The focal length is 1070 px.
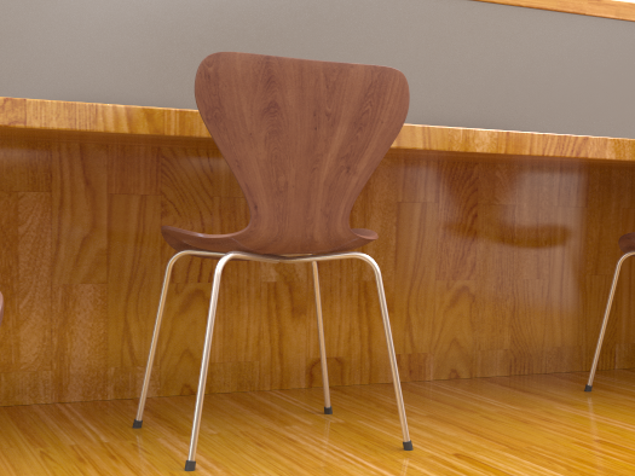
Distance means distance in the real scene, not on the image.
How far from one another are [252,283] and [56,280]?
1.44 ft

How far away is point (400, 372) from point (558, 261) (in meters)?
0.55

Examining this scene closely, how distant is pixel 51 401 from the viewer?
2342 mm

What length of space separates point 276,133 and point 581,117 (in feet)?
4.47

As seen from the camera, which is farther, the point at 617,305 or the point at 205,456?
the point at 617,305

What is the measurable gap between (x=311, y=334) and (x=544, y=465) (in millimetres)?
874

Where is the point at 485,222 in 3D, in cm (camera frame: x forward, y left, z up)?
(275, -43, 4)

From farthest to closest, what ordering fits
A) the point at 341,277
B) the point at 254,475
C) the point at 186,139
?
the point at 341,277
the point at 186,139
the point at 254,475

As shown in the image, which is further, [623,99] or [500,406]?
[623,99]

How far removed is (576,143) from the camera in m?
2.31

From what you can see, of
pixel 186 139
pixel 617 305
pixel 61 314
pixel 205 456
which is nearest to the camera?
pixel 205 456

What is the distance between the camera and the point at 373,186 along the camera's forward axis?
262cm

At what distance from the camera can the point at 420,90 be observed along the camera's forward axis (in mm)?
2716

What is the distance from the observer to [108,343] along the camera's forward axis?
2.38 metres

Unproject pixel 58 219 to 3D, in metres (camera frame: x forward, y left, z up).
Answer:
(2.33, 0.55, 0.04)

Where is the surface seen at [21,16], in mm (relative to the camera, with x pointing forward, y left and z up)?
(2339, 617, 462)

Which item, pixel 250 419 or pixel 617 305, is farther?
pixel 617 305

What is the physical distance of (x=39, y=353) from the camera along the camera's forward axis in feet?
7.64

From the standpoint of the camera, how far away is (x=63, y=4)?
2370 millimetres

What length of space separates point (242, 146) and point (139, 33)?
2.45 feet

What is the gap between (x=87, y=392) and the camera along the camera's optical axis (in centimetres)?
237

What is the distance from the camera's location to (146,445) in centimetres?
195

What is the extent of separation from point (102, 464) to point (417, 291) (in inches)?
43.1
